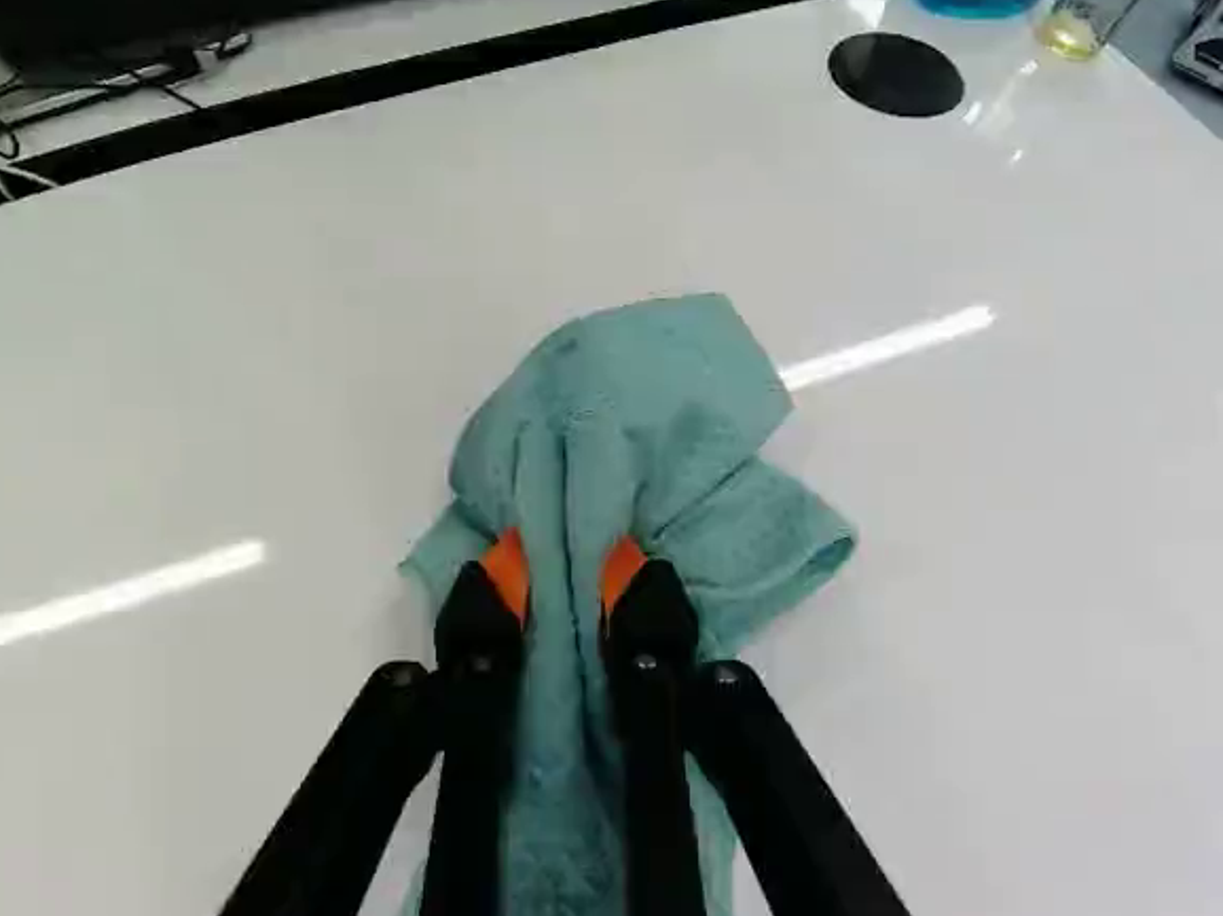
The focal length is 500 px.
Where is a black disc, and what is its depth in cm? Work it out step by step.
Location: (891, 72)
Edges: (830, 53), (961, 96)
Size in the image = sqrt((961 - 830)^2 + (96 - 53)^2) = 138 px
Actual size: about 9.0 cm
Depth = focal length * actual size / size in the image = 500 * 9.0 / 138 = 32.6 cm
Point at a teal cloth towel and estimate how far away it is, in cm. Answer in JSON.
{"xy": [627, 426], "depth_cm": 15.8}
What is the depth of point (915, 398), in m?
0.243
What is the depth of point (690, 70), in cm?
33.6
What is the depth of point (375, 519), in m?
0.220
